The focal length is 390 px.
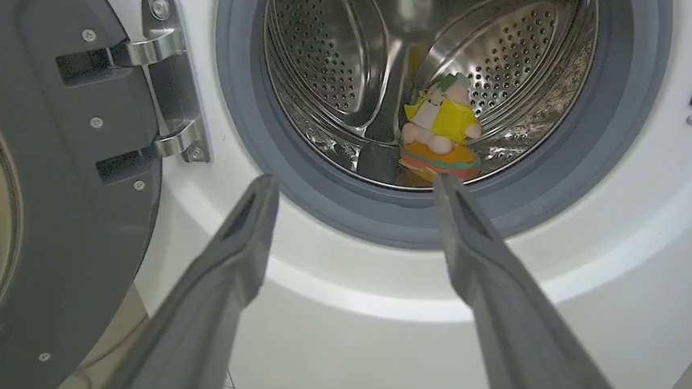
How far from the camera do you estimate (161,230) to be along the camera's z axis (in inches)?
15.53

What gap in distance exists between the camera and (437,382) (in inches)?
18.80

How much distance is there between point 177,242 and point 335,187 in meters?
0.165

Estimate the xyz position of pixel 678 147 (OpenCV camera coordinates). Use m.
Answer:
(0.267, -0.037, 0.297)

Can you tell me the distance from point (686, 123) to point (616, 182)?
6.8cm

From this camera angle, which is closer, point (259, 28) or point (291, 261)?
point (259, 28)

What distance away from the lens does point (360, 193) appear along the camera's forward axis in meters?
0.442

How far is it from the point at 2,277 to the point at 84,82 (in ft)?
0.466

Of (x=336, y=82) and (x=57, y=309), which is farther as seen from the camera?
(x=336, y=82)

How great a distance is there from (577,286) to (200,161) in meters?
0.374

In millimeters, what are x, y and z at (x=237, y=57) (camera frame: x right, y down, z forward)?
(-86, -108, 304)

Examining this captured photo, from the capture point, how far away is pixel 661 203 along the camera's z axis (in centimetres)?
32.7

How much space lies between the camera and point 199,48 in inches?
12.11

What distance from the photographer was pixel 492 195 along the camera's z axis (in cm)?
39.7

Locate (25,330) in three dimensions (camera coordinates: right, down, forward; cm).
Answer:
(-23.9, 10.1, 30.2)

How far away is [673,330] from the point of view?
1.257 ft

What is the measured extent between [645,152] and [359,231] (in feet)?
0.838

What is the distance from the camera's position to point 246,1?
27.9 cm

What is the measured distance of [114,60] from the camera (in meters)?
0.273

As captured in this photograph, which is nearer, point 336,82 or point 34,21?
point 34,21

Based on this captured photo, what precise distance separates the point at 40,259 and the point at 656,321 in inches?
21.14

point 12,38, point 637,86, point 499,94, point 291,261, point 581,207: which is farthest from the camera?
point 499,94

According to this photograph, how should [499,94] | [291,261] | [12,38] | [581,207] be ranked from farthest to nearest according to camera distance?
1. [499,94]
2. [291,261]
3. [581,207]
4. [12,38]
